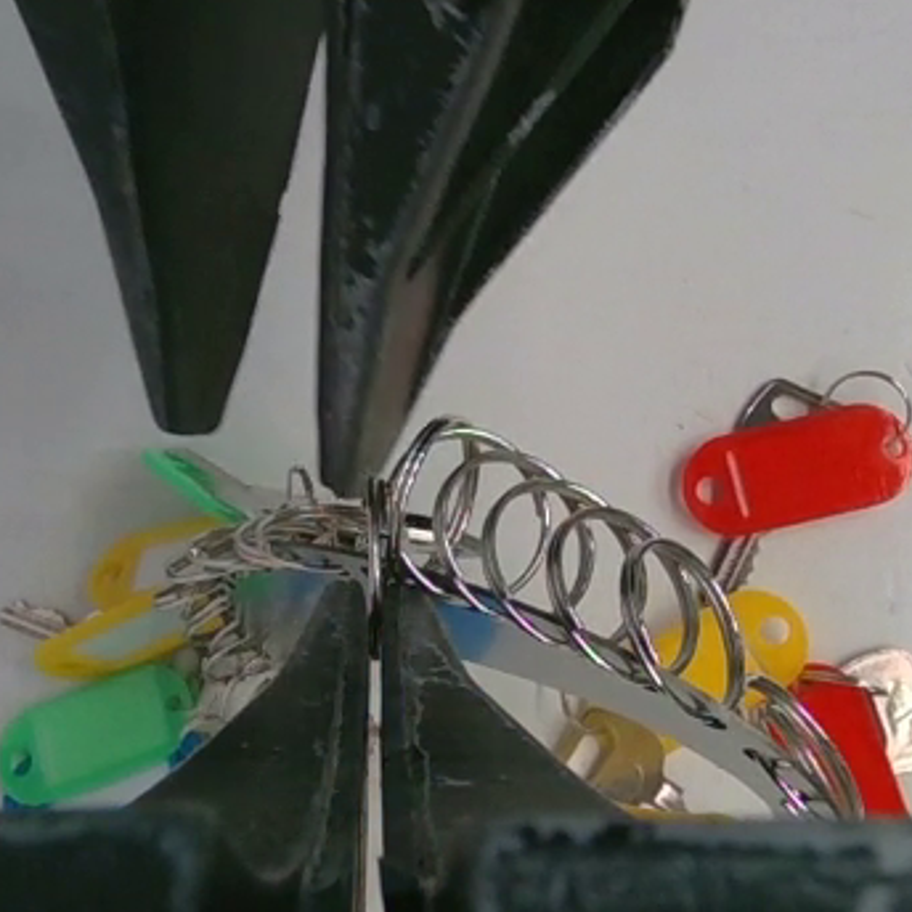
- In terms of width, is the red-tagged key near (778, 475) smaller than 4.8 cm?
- Yes
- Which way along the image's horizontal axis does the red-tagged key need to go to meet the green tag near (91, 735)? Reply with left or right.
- Left
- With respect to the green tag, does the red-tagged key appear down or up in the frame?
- Up
